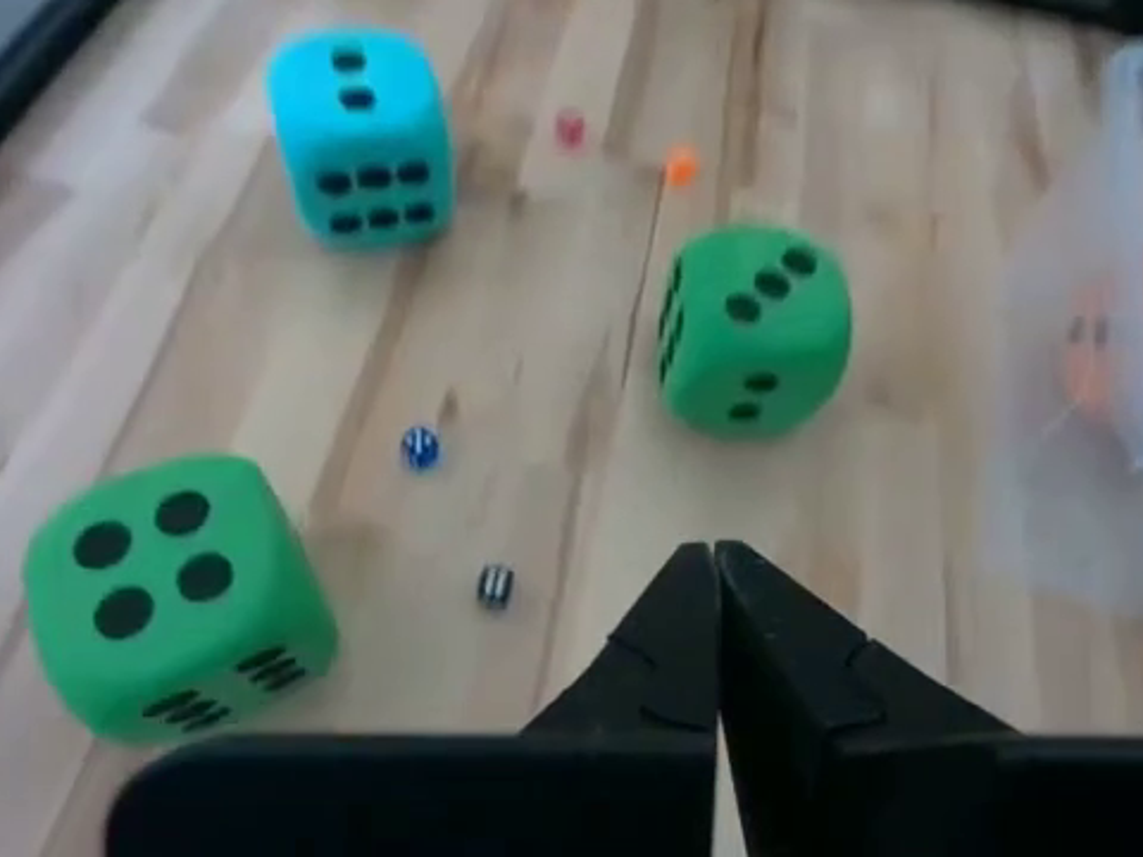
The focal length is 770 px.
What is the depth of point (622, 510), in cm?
37.5
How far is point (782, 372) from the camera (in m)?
0.350
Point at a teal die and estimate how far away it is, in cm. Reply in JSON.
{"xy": [360, 115], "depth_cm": 36.2}
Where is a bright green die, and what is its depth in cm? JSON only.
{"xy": [175, 603], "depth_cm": 24.9}
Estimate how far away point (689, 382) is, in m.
0.361
